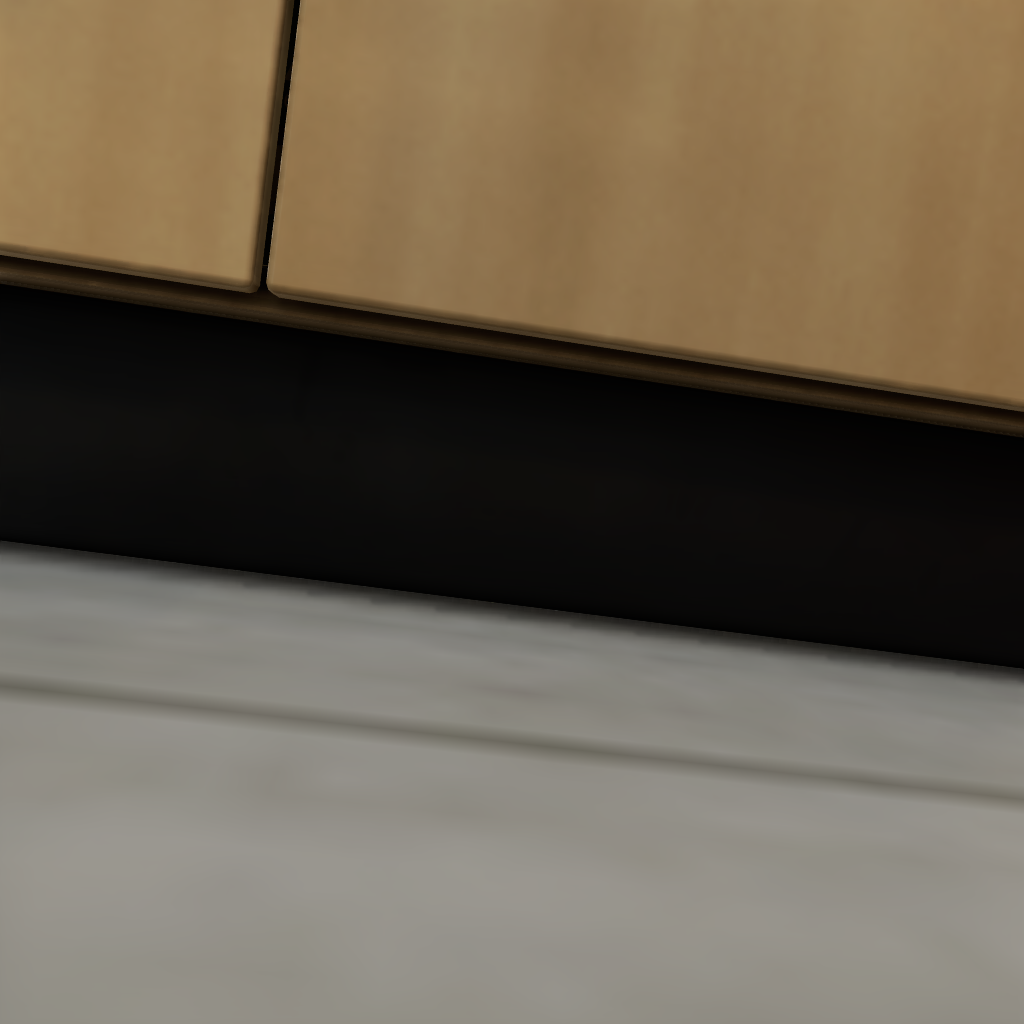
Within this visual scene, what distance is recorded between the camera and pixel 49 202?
0.312 meters

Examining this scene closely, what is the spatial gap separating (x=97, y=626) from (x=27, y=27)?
18.9cm

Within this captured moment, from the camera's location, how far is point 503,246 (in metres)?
0.326

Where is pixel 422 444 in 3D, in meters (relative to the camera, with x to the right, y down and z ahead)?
(-0.036, -0.027, 0.399)

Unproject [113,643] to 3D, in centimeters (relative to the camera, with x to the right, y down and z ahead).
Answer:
(-10.6, 3.5, 26.2)

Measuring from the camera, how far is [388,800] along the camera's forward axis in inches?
7.14

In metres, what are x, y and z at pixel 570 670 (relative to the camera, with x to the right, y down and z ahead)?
(0.018, 0.049, 0.306)

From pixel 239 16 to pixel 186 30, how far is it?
17 mm

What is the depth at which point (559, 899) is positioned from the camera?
0.152m

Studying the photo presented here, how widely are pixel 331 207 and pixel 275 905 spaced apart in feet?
0.787

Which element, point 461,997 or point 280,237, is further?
point 280,237

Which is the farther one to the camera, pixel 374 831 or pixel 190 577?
pixel 190 577

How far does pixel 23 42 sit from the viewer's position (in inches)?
12.09

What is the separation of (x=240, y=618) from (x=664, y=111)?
8.52 inches

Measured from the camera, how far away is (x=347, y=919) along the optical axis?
137 mm

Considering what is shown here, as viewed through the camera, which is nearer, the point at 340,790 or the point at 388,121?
the point at 340,790

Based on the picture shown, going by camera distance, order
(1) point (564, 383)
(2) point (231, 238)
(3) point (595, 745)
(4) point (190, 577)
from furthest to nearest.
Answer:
(1) point (564, 383)
(4) point (190, 577)
(2) point (231, 238)
(3) point (595, 745)

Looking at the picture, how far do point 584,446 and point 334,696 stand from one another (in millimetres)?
192

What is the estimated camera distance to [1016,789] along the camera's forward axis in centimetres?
24.6

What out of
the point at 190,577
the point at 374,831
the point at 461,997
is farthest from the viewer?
the point at 190,577

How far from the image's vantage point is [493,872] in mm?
158

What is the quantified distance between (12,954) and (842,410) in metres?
0.371

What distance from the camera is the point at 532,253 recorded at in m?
0.327
